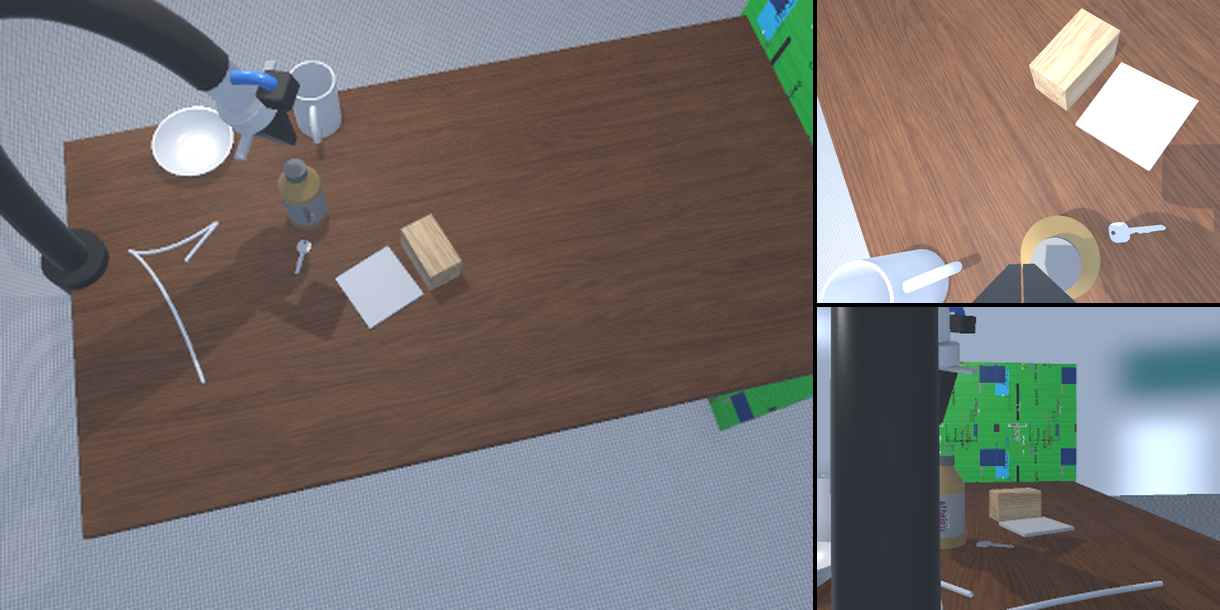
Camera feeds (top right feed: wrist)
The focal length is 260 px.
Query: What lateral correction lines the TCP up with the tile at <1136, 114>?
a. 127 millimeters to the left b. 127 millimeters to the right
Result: b
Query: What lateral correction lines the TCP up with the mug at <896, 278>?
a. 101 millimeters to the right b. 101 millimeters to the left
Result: b
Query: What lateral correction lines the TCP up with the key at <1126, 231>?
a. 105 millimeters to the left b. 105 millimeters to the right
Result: b
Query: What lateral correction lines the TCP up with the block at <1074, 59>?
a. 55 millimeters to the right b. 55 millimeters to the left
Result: a
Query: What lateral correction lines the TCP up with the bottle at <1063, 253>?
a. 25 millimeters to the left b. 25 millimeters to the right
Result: b
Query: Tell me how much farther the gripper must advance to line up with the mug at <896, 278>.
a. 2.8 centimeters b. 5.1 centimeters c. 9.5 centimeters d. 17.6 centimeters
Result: c
